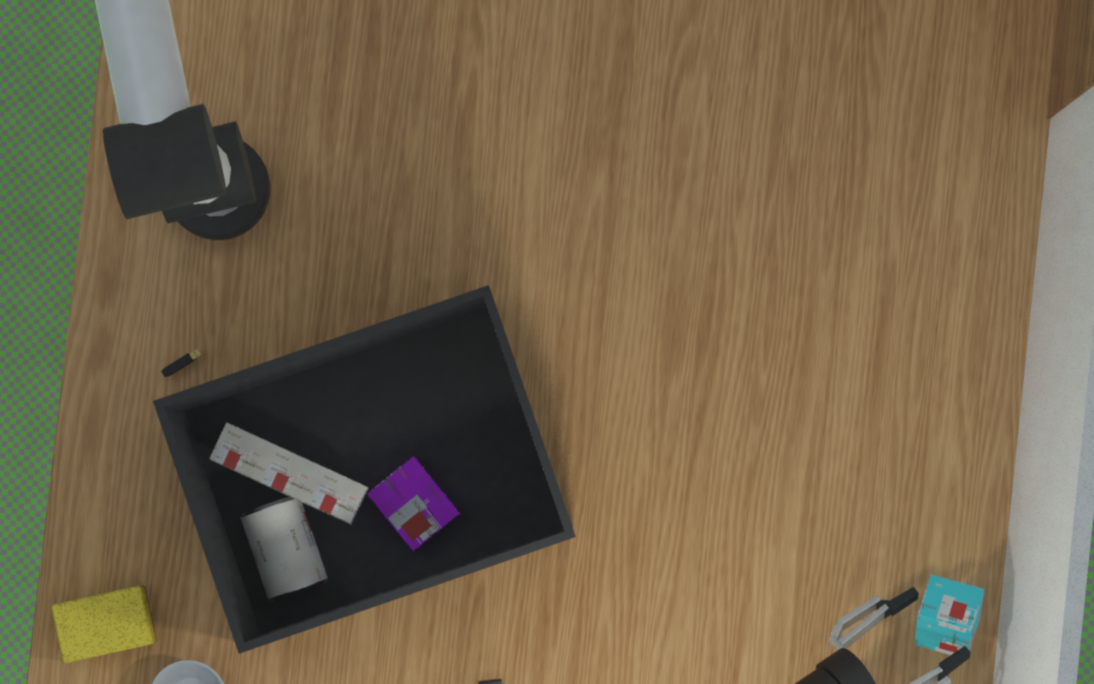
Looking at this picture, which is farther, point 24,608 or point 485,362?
point 24,608

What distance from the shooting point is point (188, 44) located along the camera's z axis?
12.774 ft

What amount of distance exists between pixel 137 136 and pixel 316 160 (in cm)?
67.2

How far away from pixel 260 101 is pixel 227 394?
1.173 ft

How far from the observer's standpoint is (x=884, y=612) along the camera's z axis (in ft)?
12.337

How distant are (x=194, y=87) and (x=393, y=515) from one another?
1.860 feet

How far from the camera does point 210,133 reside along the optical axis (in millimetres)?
3264

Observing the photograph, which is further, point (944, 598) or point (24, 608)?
point (24, 608)

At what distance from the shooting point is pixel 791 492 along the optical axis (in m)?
3.868

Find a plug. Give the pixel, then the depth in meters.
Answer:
(180, 363), 3.862 meters

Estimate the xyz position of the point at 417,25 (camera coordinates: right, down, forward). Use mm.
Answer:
(-155, -380, 3895)

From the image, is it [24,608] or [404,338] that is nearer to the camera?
[404,338]

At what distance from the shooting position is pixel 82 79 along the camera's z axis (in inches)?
177.14

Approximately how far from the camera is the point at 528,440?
3.867 metres

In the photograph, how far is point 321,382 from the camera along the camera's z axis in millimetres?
3871

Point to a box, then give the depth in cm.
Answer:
(948, 615), 372.1 cm

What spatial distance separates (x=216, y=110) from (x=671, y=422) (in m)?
0.660

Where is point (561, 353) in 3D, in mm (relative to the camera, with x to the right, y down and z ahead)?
(17, 14, 3876)

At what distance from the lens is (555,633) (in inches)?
151.94
